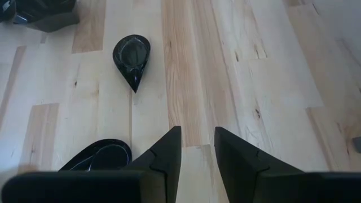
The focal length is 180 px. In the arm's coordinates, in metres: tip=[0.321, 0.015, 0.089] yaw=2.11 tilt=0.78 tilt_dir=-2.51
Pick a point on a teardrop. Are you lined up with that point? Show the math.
Teardrop: pixel (132, 56)
Spot straight below the gripper: (197, 156)
Error right in the image: about -0.080 m
Error up in the image: about 0.122 m
Image right, in the arm's axes = (cos(yaw), sin(yaw)) = (cos(2.11), sin(2.11)) = (-0.513, 0.858)
Image up, in the arm's axes = (-sin(yaw), cos(yaw)) = (-0.858, -0.513)
Move = error right * image right + error up * image up = -0.080 * (-0.513, 0.858) + 0.122 * (-0.858, -0.513) = (-0.064, -0.131) m
Goal = tip + move = (0.321, 0.015) + (-0.064, -0.131) = (0.257, -0.116) m
Length of the move = sqrt((-0.064)^2 + (-0.131)^2) = 0.146 m
Lined up (within 0.02 m)? 0.146 >= 0.02, so no
